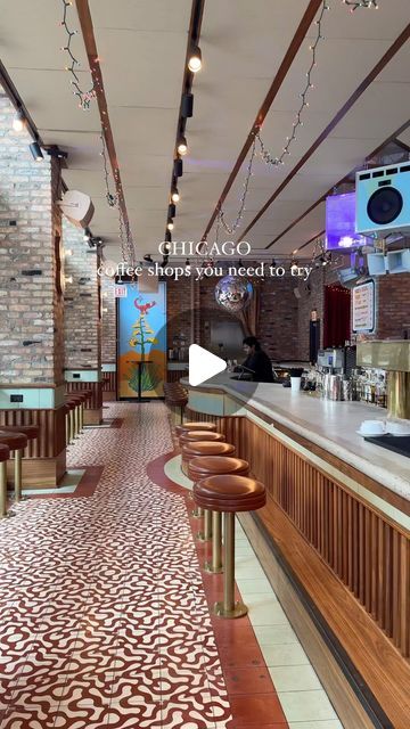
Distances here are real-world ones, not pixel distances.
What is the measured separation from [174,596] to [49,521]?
1.67 metres

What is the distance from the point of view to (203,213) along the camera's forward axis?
816cm

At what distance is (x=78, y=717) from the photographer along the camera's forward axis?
6.70ft

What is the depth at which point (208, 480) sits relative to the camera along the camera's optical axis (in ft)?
9.41

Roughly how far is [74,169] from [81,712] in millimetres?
5456

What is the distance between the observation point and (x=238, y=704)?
211cm

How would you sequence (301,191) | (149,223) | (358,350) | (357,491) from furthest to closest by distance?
(149,223) > (301,191) > (358,350) > (357,491)

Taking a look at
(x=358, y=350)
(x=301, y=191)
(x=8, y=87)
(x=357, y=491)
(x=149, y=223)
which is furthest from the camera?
(x=149, y=223)

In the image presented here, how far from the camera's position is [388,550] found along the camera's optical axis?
1884 mm

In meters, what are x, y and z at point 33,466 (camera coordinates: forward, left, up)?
(5.33, 1.70, -1.01)

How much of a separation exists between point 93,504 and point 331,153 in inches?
169

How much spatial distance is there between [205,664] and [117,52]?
3.82 m

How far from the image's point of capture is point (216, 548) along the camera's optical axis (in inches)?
134

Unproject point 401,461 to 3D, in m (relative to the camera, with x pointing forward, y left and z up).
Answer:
(1.81, -0.66, -0.33)

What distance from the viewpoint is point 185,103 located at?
4.11m

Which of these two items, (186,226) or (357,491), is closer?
(357,491)

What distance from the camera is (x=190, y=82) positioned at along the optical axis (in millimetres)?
4148

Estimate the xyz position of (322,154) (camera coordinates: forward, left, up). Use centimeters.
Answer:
(574, -126, 224)

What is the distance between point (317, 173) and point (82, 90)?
122 inches

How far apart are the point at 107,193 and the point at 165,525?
4340 mm

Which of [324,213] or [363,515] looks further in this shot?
[324,213]

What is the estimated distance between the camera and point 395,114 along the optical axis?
477 cm

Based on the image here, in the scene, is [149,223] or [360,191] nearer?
[360,191]
